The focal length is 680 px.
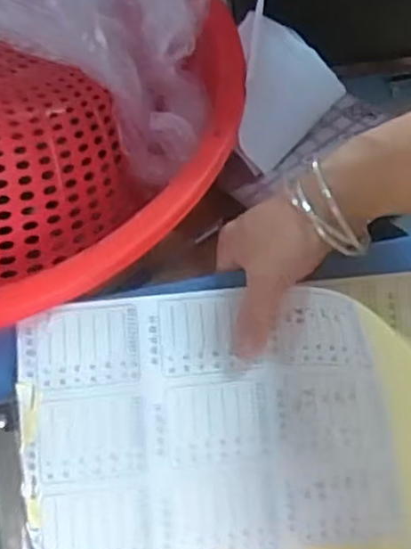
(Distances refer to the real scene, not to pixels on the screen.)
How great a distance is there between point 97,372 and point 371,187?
186 mm

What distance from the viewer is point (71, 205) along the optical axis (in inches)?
17.52

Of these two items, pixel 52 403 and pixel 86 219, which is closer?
pixel 52 403

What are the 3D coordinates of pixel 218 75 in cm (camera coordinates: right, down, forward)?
(0.9, -14.3, 48.0)

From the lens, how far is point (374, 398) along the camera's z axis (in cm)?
39.6

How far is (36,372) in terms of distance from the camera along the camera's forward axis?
0.406 meters

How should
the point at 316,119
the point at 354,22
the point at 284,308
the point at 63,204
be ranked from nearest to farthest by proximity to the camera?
the point at 284,308 → the point at 63,204 → the point at 316,119 → the point at 354,22

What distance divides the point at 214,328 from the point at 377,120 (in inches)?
9.94

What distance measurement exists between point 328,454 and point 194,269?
0.710ft

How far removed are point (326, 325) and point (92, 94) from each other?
210 mm

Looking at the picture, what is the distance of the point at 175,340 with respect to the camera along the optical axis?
404mm

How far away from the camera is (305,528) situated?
398mm

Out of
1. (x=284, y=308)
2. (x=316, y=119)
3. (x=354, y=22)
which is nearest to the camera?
(x=284, y=308)

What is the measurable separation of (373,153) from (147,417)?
7.64 inches

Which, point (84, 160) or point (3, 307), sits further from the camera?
point (84, 160)

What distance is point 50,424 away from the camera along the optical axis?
0.402 metres

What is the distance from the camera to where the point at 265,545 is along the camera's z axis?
399 millimetres

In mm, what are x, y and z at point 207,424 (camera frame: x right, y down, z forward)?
(2, 85, 403)

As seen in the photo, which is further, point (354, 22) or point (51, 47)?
point (354, 22)

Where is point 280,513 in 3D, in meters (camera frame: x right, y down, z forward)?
(0.044, 0.135, 0.400)

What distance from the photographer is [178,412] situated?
15.81 inches

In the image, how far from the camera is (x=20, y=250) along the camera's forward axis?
1.429ft

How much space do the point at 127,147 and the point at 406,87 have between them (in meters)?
0.307
